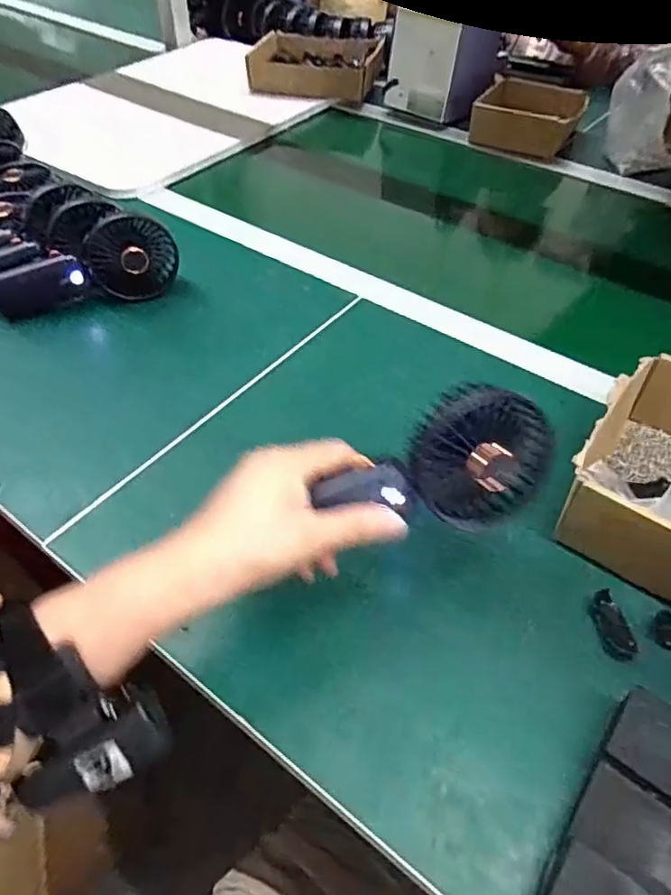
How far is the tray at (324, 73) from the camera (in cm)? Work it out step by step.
Endpoints: (245, 64), (379, 73)
Real size ≈ 25.1 cm
Size in pixels = sqrt((379 - 245)^2 + (73 - 64)^2) = 134 px
Focal length ≈ 600 px
Depth = focal length * real size / size in pixels = 600 * 25.1 / 134 = 112.4 cm
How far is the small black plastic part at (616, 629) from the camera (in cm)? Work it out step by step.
Endpoints: (596, 591), (628, 661)
Real size ≈ 5.2 cm
Size in pixels = sqrt((628 - 596)^2 + (661 - 591)^2) = 77 px
Depth = focal length * real size / size in pixels = 600 * 5.2 / 77 = 40.5 cm
